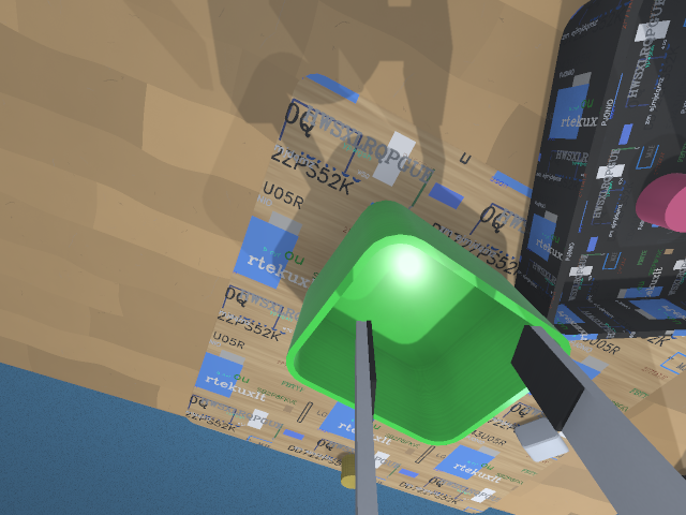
<question>What depth does the camera see the charger at (540, 440) at?</question>
<answer>27.6 cm</answer>
<question>What depth does the camera see the cap at (348, 471) at?</question>
<answer>31.7 cm</answer>
<question>What depth does the camera see the bin at (415, 327) at?</question>
<answer>24.5 cm</answer>
<question>What depth does the camera see the cylinder at (665, 202) at?</question>
<answer>17.3 cm</answer>
<question>What depth does the camera see pixel (341, 386) at?</question>
<answer>19.3 cm</answer>
